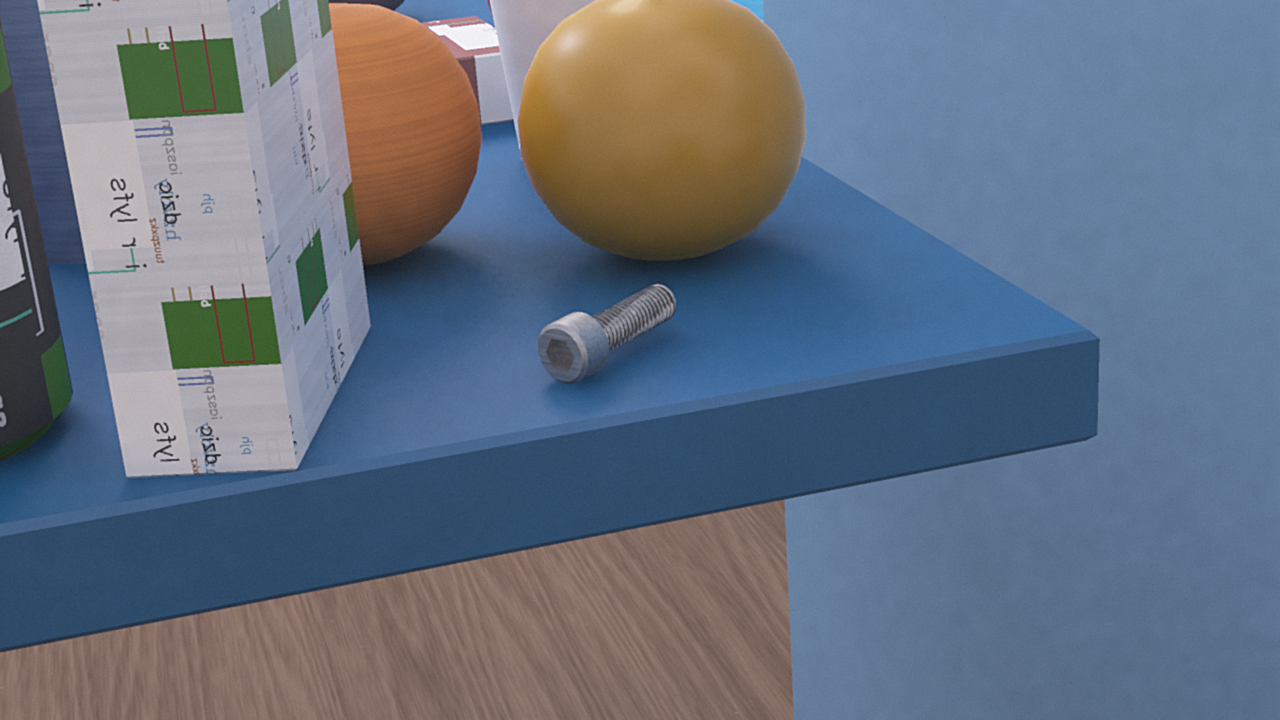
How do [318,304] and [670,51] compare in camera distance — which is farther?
[670,51]

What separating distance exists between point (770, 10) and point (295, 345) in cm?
81.2

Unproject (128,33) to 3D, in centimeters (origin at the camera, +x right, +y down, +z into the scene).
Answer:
(-10.3, -6.6, 36.3)

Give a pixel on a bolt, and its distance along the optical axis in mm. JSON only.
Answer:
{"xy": [600, 334], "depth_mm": 432}

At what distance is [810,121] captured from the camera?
1.128m

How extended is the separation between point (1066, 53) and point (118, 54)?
538 mm

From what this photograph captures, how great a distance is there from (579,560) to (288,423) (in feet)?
4.297

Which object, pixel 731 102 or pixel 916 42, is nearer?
pixel 731 102

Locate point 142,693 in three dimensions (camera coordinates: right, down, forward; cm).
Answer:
(-42.0, 28.1, 151.7)

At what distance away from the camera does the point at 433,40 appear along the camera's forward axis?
51.8 cm

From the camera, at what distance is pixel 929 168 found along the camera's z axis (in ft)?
3.177

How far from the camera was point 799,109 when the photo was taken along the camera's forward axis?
19.71 inches

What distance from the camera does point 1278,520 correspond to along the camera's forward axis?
708 mm

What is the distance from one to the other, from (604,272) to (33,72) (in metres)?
0.179

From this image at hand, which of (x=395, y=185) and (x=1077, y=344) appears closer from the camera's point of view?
(x=1077, y=344)

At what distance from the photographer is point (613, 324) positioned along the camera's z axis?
17.36 inches

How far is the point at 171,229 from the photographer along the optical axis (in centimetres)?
37.8

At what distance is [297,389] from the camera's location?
400 millimetres
